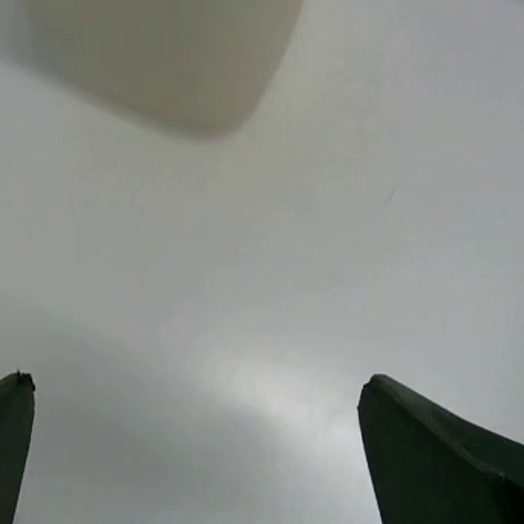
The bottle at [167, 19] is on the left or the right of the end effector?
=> left
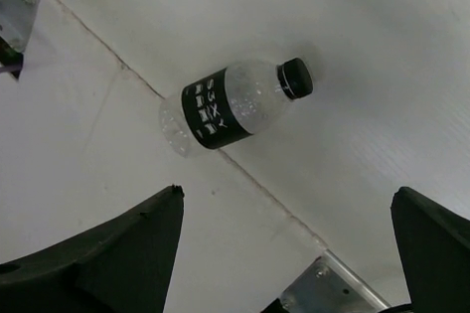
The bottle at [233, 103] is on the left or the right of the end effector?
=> left
